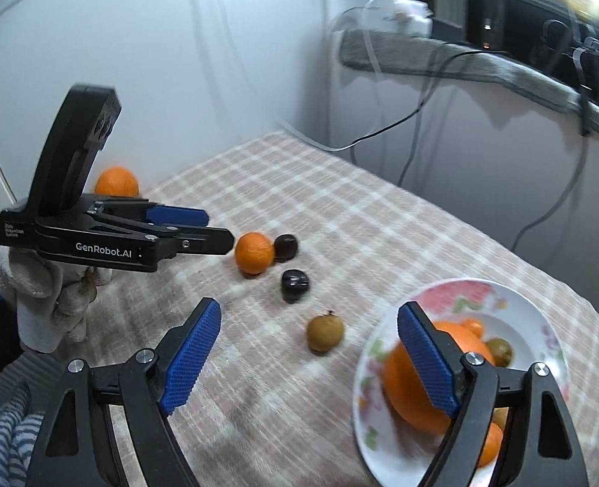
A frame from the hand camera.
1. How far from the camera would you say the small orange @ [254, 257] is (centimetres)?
22.9 centimetres
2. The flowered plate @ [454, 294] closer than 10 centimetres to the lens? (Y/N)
N
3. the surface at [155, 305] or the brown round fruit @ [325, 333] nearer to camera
the brown round fruit @ [325, 333]
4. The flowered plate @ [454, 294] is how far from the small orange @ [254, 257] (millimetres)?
170 millimetres
